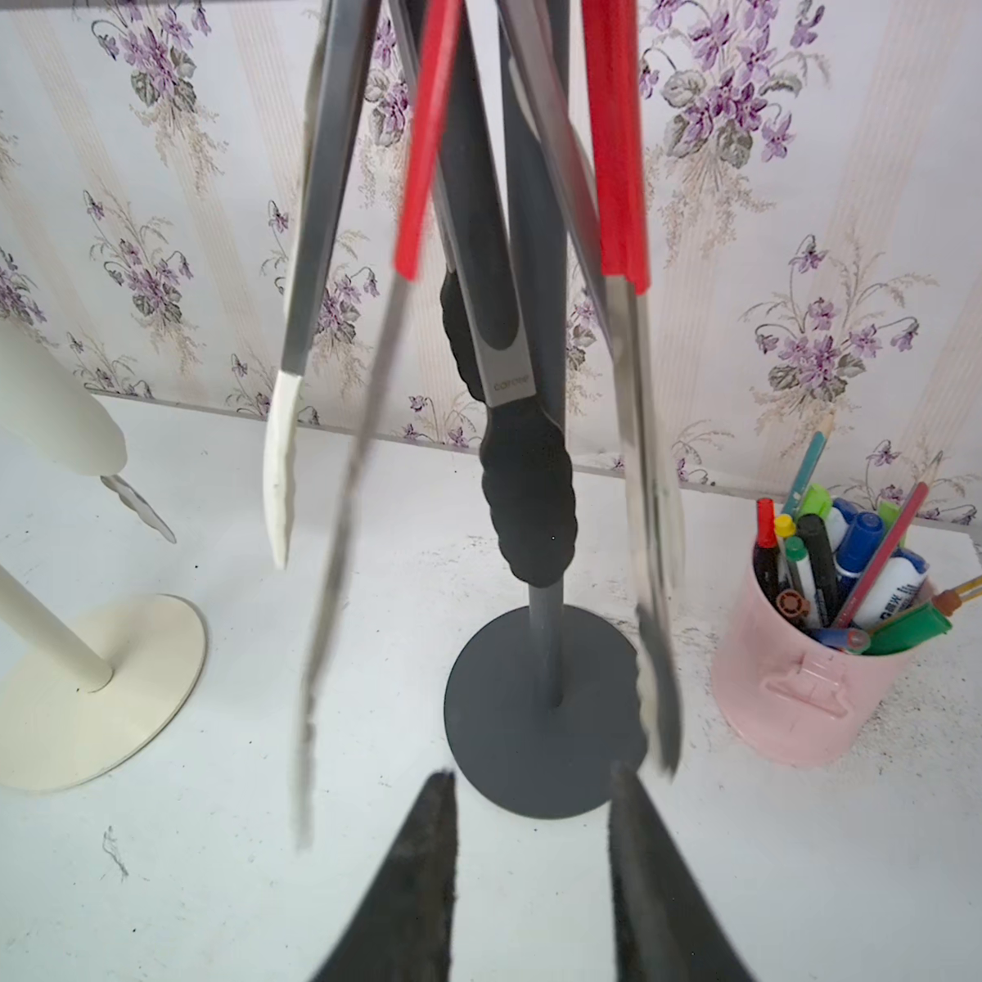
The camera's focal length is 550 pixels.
The pink pen cup at pixel (806, 705) sideways from the fingers: how far, in centimeters?
Approximately 14.7 centimeters right.

By how much should the gripper move forward to bring its tips level with the pink pen cup at pixel (806, 705), in centimeters?
It's 15.3 centimeters.

